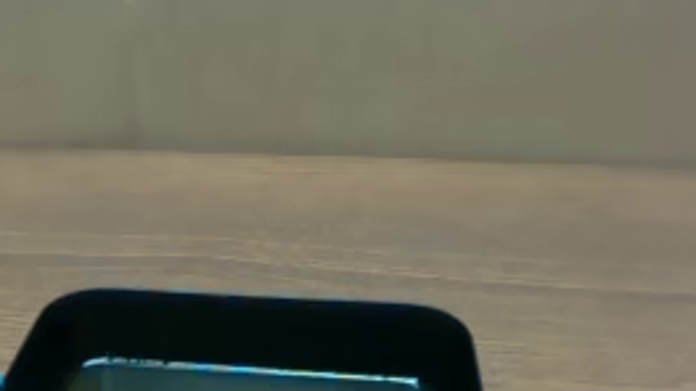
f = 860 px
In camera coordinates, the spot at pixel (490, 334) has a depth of 44.3 cm.
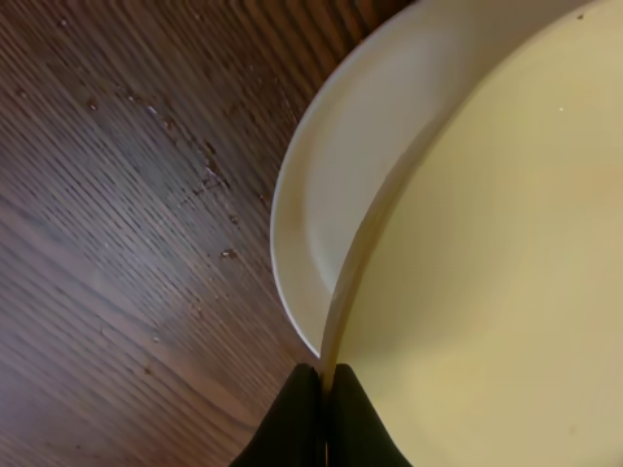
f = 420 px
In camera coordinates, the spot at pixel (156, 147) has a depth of 16.7 cm.
